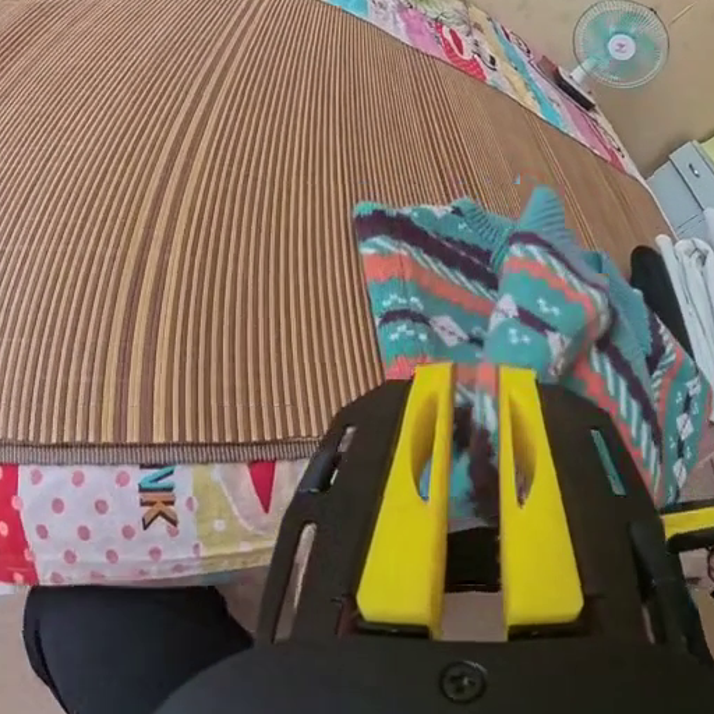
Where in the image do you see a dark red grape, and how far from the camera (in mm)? I can't tell, because I don't see any dark red grape.
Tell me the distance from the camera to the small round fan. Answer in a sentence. The small round fan appears at a camera distance of 1131 mm.
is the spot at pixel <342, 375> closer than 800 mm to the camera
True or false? True.
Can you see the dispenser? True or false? False.
